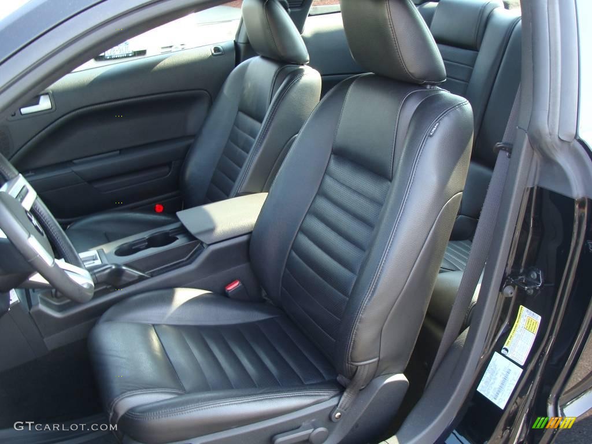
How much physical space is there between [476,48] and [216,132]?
1167mm

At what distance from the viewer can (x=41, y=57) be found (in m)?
0.85

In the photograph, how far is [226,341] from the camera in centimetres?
161

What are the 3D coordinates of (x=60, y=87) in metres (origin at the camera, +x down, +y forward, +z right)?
(-0.58, 2.45, -1.01)

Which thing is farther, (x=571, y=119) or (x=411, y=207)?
(x=411, y=207)

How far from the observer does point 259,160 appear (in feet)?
7.25

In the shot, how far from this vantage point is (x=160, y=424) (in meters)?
1.22

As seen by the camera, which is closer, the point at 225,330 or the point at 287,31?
the point at 225,330

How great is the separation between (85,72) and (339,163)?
4.96 ft

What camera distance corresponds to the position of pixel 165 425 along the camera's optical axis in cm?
122

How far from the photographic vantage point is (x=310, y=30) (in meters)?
3.09

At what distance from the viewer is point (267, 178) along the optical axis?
7.38 ft

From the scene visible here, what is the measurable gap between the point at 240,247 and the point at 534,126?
3.48 ft

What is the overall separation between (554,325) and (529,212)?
225mm

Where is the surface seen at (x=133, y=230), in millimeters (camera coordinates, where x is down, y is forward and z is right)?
(37, 2350, -669)

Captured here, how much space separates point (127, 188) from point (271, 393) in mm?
1631

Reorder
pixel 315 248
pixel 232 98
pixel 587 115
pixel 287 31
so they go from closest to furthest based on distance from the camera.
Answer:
pixel 587 115, pixel 315 248, pixel 287 31, pixel 232 98

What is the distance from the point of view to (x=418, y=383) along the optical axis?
1.65 metres

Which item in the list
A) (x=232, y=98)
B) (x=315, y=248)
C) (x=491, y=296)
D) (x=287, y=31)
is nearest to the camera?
(x=491, y=296)

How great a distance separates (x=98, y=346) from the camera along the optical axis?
1.50 m

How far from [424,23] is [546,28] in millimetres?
346

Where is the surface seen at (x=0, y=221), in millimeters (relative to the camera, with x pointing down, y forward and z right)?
(-1, 1055, -544)

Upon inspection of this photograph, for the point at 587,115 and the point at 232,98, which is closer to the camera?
the point at 587,115
